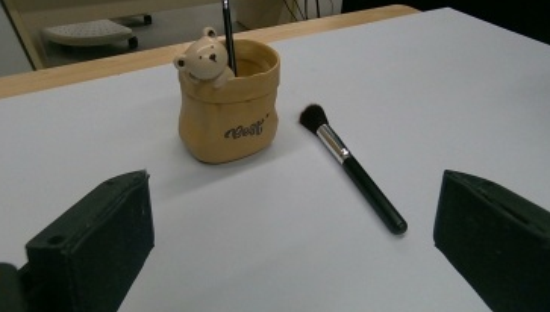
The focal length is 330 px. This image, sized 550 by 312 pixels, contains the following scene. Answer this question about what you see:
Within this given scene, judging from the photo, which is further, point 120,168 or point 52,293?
point 120,168

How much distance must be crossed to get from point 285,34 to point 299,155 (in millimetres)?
318

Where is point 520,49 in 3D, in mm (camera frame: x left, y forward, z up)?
(-362, 506, 158)

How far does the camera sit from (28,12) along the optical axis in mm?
1116

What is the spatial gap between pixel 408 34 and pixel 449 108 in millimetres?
209

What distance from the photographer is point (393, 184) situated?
10.73 inches

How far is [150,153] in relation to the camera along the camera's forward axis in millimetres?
278

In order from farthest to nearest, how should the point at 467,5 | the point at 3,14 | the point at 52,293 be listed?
the point at 467,5, the point at 3,14, the point at 52,293

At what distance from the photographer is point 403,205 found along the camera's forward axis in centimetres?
25.5

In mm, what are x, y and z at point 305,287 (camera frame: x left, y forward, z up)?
(-18, 199, -80)

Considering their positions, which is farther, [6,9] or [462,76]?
[6,9]

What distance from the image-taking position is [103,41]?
5.406 ft

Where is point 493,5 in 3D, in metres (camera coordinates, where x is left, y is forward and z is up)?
(-0.777, 1.223, 0.537)

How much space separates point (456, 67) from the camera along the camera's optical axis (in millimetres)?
447

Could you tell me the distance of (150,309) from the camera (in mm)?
181

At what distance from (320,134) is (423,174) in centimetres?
9.4

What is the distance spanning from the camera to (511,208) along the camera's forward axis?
72mm

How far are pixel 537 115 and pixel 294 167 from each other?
28.6 centimetres

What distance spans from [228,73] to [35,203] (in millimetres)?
170

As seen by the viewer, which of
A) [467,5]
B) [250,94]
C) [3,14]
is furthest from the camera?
[467,5]

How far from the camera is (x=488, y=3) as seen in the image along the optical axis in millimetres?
1233

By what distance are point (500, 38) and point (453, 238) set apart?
577 millimetres

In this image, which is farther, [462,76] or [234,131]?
[462,76]
